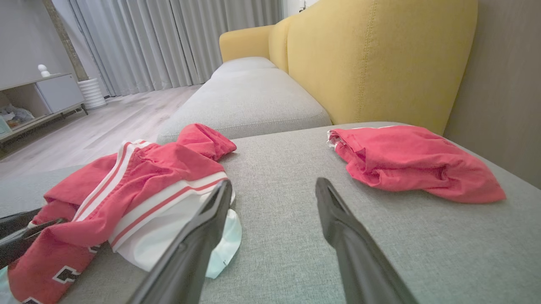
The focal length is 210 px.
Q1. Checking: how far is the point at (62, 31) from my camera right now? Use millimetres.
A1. 2339 millimetres

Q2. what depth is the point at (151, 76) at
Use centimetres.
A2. 329.9 centimetres

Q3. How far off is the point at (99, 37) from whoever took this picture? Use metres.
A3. 2.971 metres

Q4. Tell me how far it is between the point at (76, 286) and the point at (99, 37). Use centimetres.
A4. 420.1 centimetres

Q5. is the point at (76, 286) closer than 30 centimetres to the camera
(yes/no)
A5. yes

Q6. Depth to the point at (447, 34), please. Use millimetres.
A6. 462 millimetres

